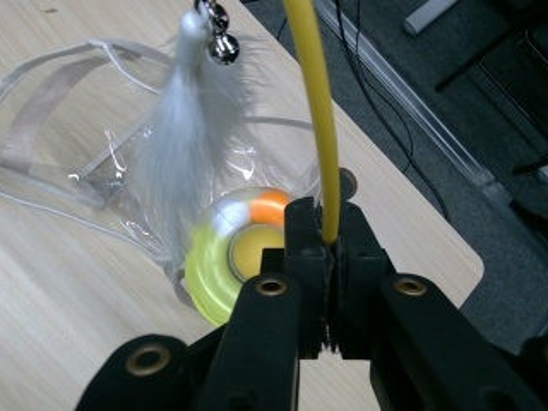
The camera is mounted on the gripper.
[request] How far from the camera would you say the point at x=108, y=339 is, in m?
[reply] Roughly 0.443 metres
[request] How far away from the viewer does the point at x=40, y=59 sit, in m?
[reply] Roughly 0.336 metres
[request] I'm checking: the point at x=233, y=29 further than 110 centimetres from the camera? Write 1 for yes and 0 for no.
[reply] 0
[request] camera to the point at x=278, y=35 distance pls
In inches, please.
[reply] Roughly 51.2 inches
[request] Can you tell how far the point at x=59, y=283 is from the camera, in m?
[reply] Roughly 0.446 metres
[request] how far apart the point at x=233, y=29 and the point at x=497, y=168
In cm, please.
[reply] Roughly 118.6 centimetres
